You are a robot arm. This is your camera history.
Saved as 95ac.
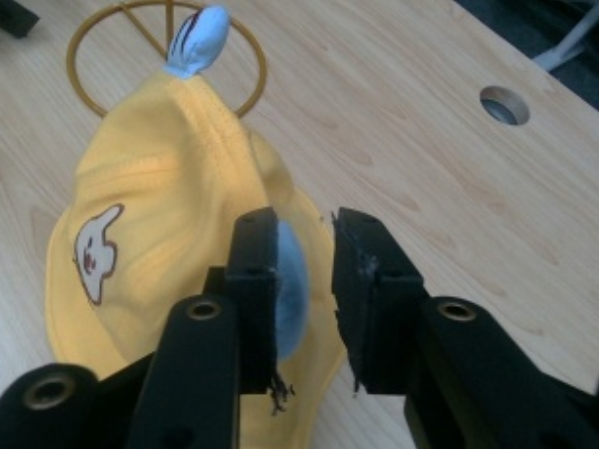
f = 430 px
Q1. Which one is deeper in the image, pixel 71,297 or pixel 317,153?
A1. Pixel 317,153

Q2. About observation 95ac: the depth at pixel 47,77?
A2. 31.0 cm

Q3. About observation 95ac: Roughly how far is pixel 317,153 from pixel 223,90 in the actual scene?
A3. 9.4 cm

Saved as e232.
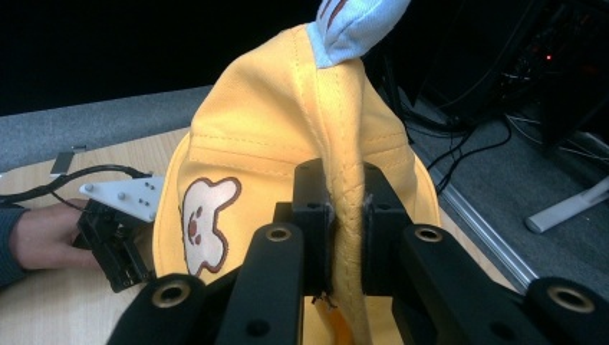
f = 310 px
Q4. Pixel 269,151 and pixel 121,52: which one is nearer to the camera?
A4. Pixel 269,151

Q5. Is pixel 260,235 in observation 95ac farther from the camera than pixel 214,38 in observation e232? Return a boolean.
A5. False

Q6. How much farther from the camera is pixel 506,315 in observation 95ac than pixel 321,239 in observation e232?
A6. 22.4 cm

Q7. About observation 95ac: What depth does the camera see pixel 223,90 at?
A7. 34.4 cm

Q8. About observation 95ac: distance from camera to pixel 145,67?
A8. 33.8 cm

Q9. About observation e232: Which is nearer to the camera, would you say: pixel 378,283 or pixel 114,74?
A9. Pixel 378,283

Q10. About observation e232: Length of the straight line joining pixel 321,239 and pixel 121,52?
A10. 143.6 cm

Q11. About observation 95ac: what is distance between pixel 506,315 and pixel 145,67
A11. 33.1 cm

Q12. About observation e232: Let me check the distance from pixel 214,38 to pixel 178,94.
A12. 33.7 cm

